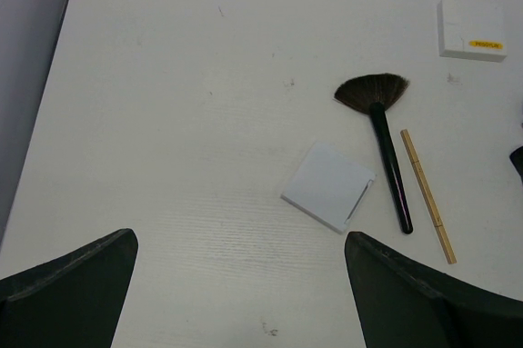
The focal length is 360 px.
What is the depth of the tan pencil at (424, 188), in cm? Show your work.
Physical size ≈ 15.1 cm
Endpoints: (403, 129), (452, 262)
Apparent size = sqrt((452 - 403)^2 + (262 - 129)^2) = 142 px
Depth = focal length * physical size / apparent size = 360 * 15.1 / 142 = 38.3 cm
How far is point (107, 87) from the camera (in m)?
0.408
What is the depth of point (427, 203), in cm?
37.5
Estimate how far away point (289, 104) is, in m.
0.405
